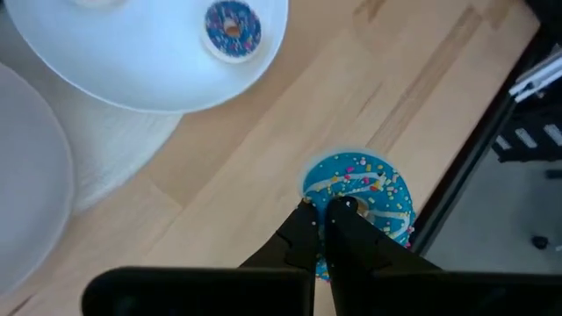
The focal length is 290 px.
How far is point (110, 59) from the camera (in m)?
0.215
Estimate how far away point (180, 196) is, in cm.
23.2
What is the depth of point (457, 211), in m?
1.361
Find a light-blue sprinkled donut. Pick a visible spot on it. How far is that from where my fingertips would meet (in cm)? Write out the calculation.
Where the fingertips would meet: at (309, 210), depth ≈ 11.0 cm
Light-blue sprinkled donut: at (369, 188), depth ≈ 9.9 cm
Forward = object depth − fingertip depth = 9.9 − 11.0 = -1.1 cm
Right of the fingertips ≈ 2.0 cm
Down from the fingertips ≈ -1.0 cm
Distance = √(forward² + right² + down²) = √((-1.1)² + 2.0² + (-1.0)²) = 2.5 cm
